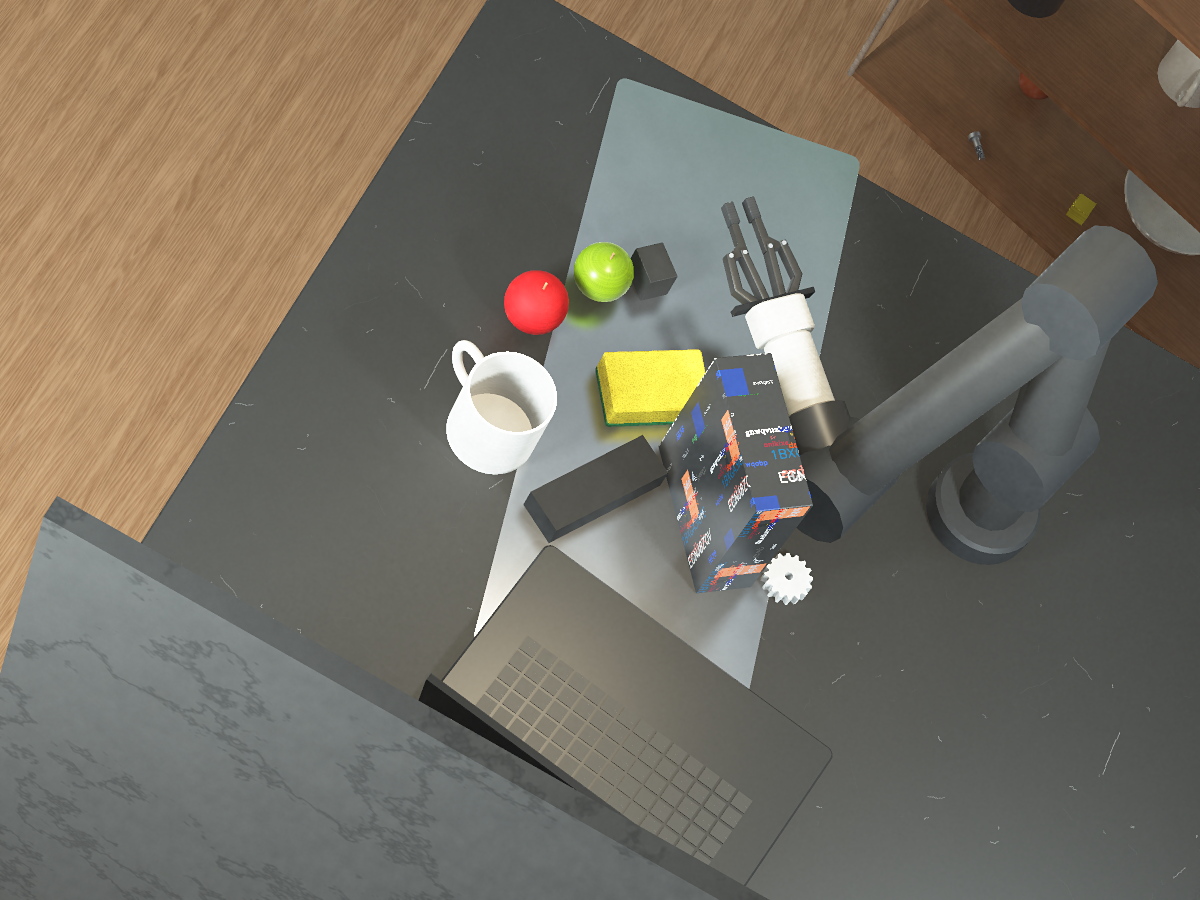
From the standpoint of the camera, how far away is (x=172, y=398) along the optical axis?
4172mm

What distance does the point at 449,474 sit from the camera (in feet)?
10.411

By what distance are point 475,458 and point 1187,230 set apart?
6.023 feet

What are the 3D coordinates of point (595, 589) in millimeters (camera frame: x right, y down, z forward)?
(-4, 134, 3147)

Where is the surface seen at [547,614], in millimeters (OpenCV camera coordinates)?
(-50, 157, 3122)

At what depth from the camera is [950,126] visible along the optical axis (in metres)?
4.669

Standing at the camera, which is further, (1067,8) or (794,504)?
(1067,8)

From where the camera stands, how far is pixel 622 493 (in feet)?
10.431

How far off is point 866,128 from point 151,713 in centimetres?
227.8

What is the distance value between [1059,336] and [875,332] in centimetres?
43.1

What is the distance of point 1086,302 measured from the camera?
291.6cm

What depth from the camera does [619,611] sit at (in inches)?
123.76

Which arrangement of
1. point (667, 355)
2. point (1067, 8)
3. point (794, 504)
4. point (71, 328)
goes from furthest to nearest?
point (1067, 8) > point (71, 328) > point (667, 355) > point (794, 504)

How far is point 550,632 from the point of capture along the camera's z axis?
3114 mm

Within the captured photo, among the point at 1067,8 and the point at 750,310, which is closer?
the point at 750,310

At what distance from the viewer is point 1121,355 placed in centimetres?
344.3

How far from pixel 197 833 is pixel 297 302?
25.99 inches
